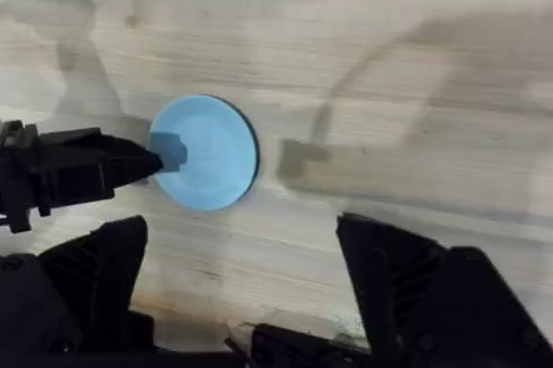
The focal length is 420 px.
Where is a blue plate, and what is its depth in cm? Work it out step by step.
Position in the image: (201, 132)
Opposite edges: (203, 96), (203, 210)
Span in the image = 210 - 96 = 114 px
Physical span ≈ 11.3 cm
Distance = focal length * physical span / span in the image = 420 * 11.3 / 114 = 41.6 cm
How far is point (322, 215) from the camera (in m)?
0.395
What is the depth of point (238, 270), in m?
0.439
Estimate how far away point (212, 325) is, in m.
0.468
